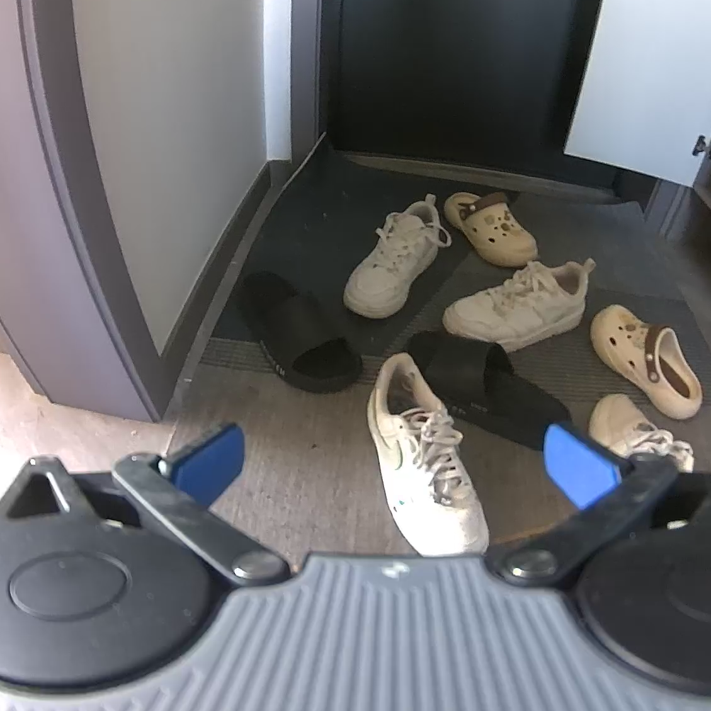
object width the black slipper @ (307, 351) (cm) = 11.3
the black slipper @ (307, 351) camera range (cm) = 67.9
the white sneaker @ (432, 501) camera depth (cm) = 51.2
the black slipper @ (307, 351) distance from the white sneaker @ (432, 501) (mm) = 294
